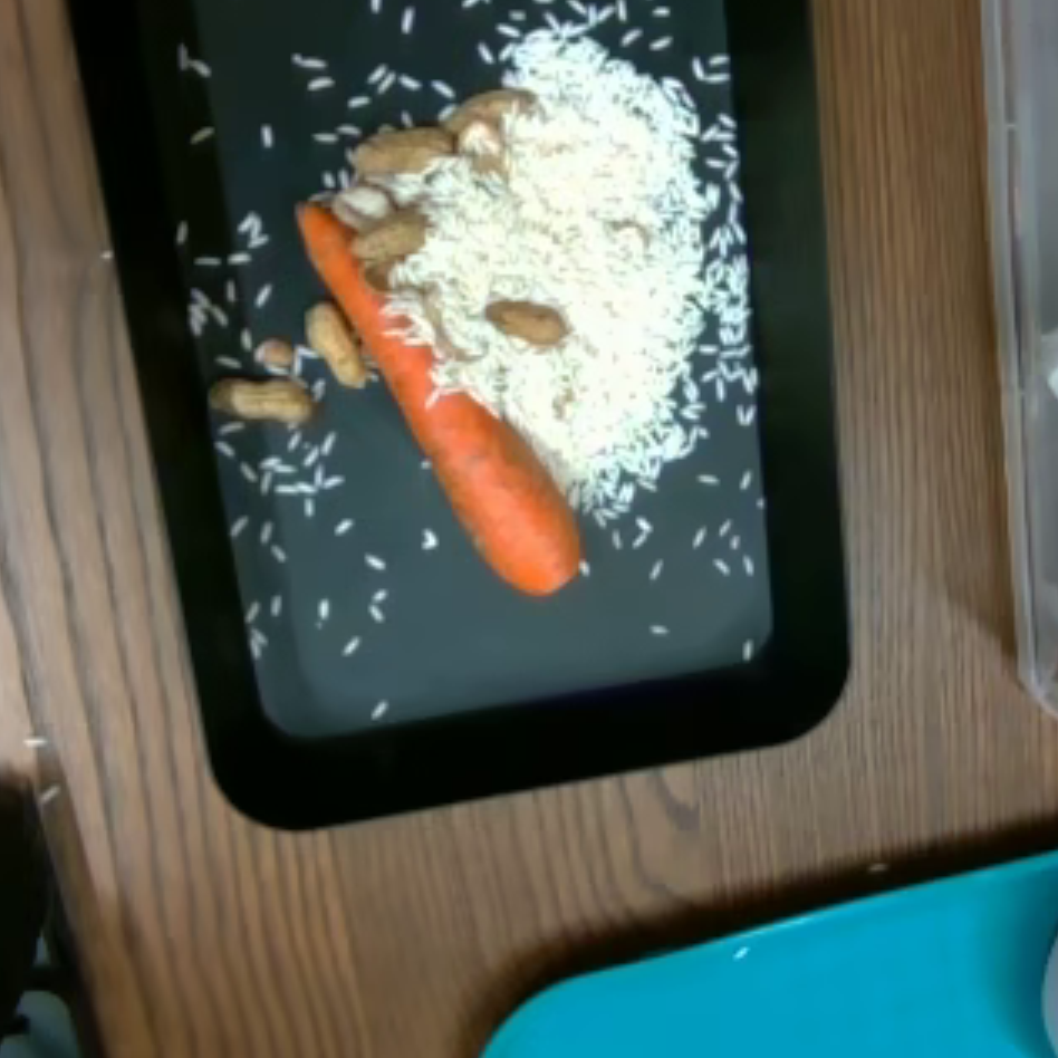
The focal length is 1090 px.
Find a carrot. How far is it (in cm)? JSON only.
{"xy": [510, 507], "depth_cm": 31.1}
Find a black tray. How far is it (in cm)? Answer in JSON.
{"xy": [503, 691], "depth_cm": 34.5}
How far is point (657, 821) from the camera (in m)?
0.365
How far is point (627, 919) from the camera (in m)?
0.370
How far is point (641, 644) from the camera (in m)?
0.350
